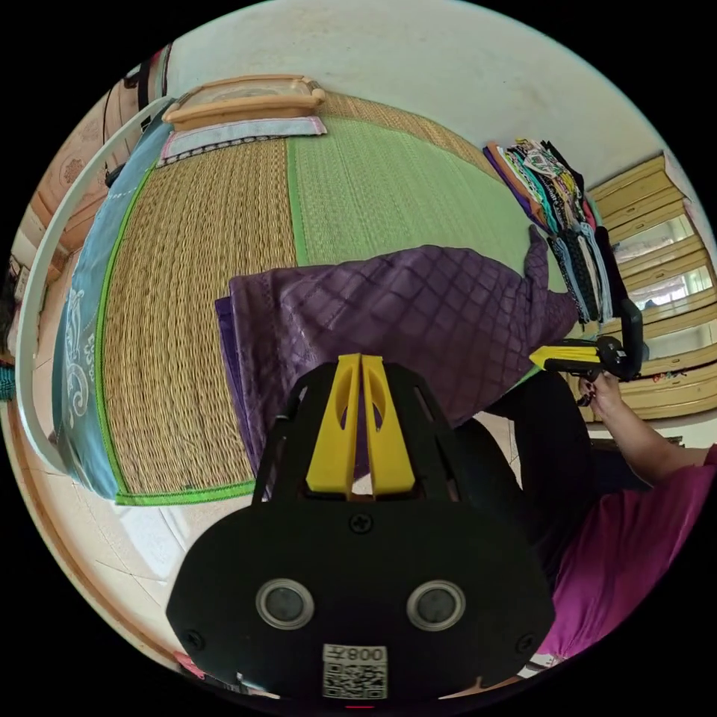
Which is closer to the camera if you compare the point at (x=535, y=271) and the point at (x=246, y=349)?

The point at (x=246, y=349).

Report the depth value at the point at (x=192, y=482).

15.2 cm.

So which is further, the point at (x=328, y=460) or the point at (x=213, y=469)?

The point at (x=213, y=469).

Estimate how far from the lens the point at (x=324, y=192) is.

26.3 cm.

